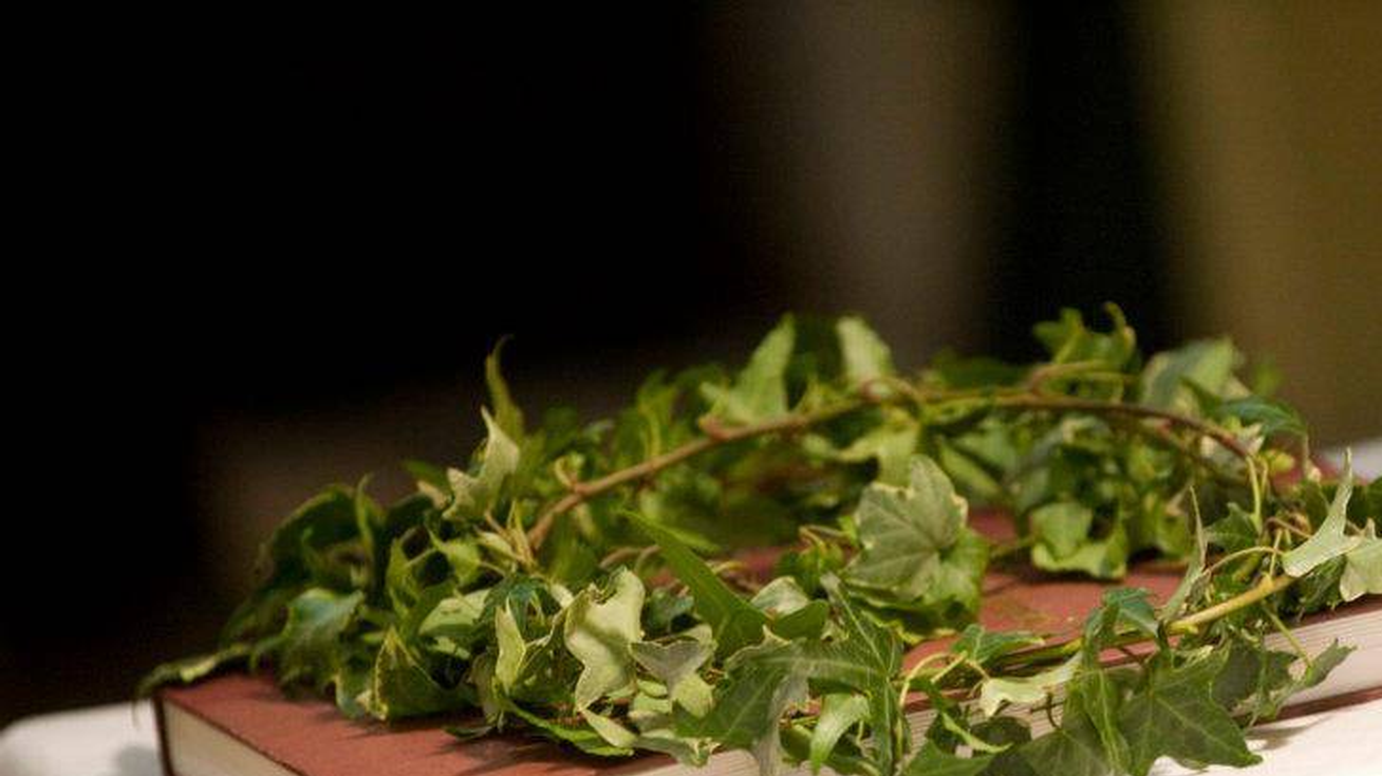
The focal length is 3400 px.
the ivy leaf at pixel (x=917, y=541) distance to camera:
84.2 centimeters.
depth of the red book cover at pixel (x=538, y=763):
76.8 centimeters.
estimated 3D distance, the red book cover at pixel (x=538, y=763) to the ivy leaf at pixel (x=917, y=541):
12.4 centimeters.
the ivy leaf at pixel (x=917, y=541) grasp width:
3.7 centimeters.
